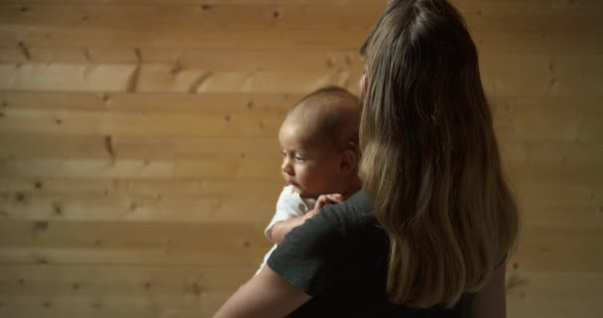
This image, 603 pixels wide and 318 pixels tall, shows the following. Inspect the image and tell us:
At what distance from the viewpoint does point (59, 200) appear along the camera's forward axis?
2467 mm

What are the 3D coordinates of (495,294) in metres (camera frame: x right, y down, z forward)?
(0.36, 0.25, 1.17)

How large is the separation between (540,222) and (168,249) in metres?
1.45

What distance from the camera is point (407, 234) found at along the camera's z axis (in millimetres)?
939

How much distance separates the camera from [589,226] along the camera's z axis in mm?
2482

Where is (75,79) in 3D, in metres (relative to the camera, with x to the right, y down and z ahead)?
(-0.85, -0.30, 2.42)

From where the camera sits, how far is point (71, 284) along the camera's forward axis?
8.22ft

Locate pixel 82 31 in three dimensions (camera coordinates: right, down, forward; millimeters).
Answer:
(-817, -476, 2393)

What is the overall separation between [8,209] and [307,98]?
5.25 feet

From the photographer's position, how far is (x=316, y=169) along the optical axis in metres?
1.36

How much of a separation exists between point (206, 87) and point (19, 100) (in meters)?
0.72

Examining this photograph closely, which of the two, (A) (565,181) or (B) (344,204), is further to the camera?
(A) (565,181)

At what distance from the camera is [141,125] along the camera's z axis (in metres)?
2.43

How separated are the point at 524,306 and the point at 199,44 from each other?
5.30 ft

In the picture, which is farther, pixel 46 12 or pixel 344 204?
pixel 46 12

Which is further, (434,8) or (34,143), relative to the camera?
(34,143)

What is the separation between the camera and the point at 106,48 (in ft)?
7.88

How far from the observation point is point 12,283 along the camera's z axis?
251 cm

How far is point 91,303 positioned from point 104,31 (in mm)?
1053

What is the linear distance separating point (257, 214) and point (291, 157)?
3.51 feet

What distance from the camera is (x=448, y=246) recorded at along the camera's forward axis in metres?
0.96
